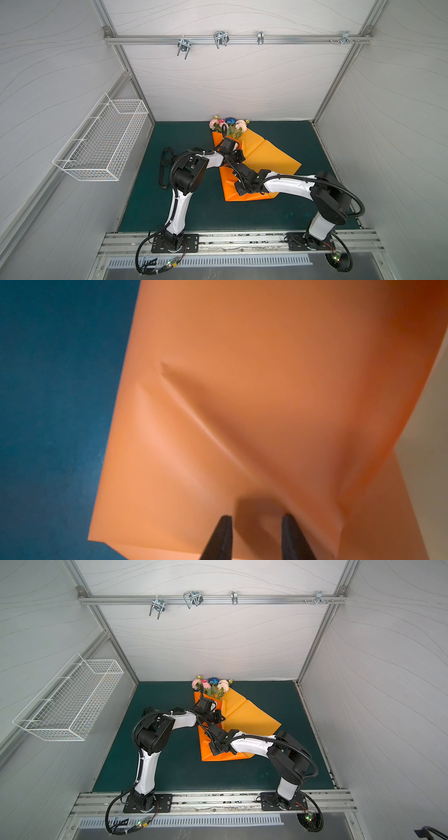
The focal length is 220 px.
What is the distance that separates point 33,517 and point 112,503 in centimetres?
6.2

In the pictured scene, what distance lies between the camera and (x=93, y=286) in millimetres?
135

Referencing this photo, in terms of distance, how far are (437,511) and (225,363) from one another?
0.442 feet

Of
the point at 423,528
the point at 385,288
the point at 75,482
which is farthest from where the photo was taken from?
the point at 75,482

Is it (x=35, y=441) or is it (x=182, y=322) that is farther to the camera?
(x=35, y=441)

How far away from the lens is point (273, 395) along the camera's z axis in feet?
0.32

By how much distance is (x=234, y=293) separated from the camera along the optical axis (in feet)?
0.31

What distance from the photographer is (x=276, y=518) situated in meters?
0.10

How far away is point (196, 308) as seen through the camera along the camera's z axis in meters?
0.10

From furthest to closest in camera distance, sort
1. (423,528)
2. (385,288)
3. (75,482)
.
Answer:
(75,482) → (423,528) → (385,288)

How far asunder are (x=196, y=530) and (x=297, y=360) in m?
0.09

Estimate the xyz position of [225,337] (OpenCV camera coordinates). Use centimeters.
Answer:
(0.1, -3.5, 9.8)

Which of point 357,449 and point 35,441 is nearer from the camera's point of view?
point 357,449

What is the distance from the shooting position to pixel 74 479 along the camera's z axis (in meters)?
0.14

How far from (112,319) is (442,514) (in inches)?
8.31

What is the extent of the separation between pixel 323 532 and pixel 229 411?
0.221 feet

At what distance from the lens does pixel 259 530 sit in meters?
0.10

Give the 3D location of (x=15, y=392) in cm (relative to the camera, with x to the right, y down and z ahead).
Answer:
(-12.6, -1.7, 14.9)

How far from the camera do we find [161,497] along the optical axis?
113 mm

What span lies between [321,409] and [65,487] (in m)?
0.15

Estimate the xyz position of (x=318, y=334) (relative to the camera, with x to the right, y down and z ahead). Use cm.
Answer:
(4.4, -3.7, 9.5)

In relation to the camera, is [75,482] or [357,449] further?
[75,482]

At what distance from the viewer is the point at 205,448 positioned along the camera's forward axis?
0.10 metres
